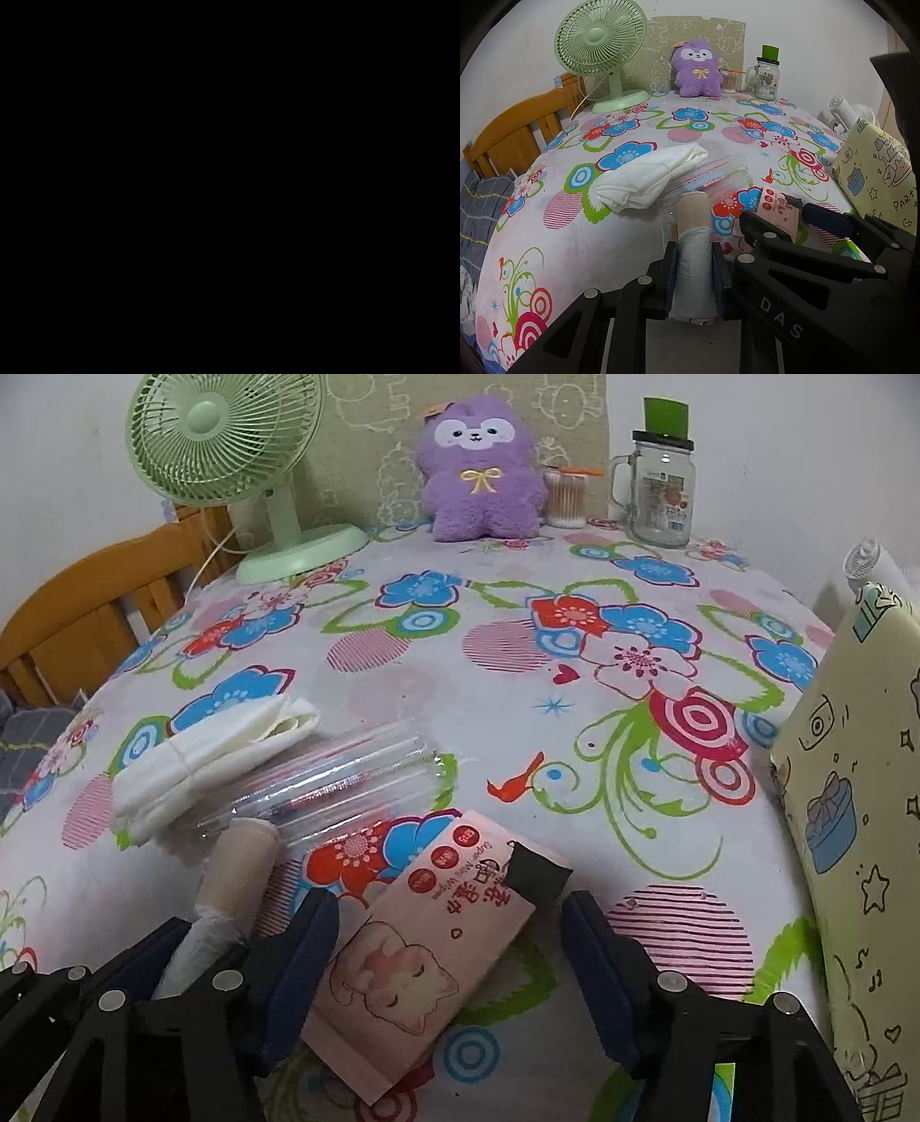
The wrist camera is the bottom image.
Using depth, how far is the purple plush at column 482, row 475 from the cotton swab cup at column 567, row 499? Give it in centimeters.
Around 11.8 centimeters, point to point.
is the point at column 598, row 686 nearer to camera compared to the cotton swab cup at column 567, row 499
Yes.
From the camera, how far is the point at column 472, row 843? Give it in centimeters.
Maybe 13.0 centimeters.
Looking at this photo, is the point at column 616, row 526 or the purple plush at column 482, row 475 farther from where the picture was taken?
Probably the point at column 616, row 526.
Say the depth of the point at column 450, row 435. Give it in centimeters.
Its depth is about 38.6 centimeters.
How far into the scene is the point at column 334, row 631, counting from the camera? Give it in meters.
Its depth is about 0.277 meters.
